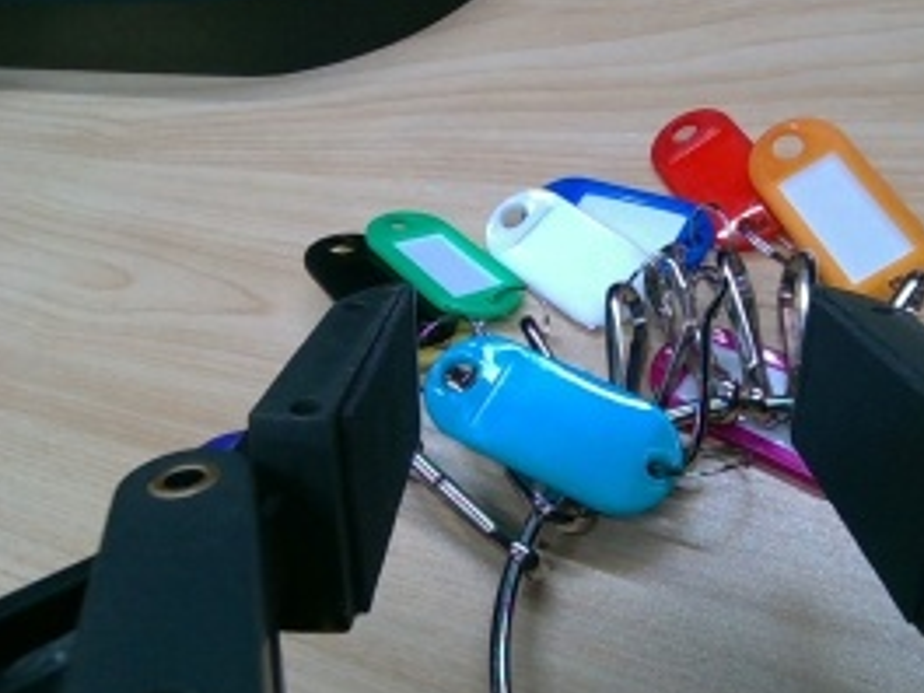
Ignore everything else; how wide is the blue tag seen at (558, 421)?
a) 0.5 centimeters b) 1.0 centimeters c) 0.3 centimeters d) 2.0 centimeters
d
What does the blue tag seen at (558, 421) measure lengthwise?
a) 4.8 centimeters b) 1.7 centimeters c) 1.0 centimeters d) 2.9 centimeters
a
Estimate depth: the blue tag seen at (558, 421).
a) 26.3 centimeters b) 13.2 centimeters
b
